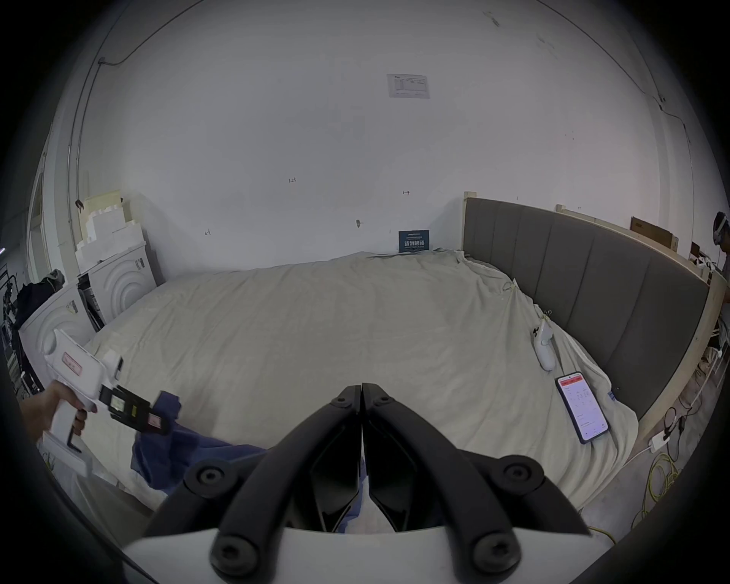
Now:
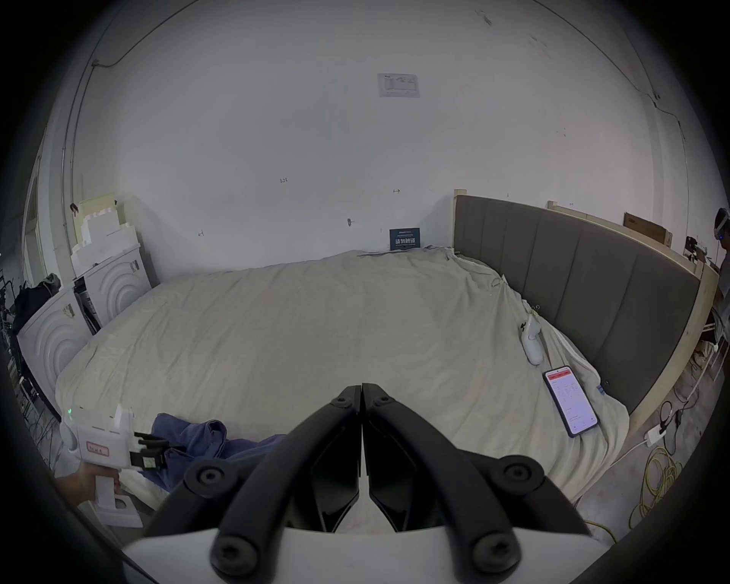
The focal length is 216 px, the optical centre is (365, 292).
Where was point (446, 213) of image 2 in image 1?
[455, 216]
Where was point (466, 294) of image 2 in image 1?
[477, 297]
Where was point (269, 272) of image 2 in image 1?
[276, 272]
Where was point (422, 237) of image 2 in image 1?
[431, 239]
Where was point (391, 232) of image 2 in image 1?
[400, 234]
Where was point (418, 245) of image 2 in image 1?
[427, 248]
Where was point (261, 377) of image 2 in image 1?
[269, 380]
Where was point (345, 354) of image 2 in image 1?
[356, 358]
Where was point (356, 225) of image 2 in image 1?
[365, 226]
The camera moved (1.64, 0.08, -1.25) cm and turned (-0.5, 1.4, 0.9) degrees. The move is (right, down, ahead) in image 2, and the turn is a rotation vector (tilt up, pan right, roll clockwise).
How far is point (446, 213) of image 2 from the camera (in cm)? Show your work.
Same point in image 1: (455, 216)
Lens distortion: too large to triangulate
Estimated depth ≈ 114.7 cm
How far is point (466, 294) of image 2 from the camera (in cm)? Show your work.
Same point in image 1: (477, 297)
Lens distortion: too large to triangulate
Estimated depth ≈ 63.7 cm
